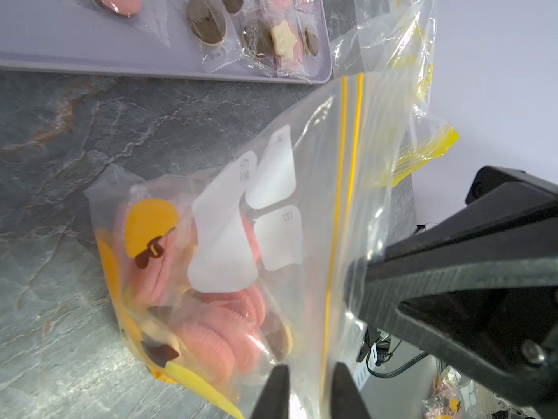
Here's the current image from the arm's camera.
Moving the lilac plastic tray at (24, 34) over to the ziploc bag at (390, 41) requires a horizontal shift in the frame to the right.
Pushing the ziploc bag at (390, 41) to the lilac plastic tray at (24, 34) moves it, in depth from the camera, closer
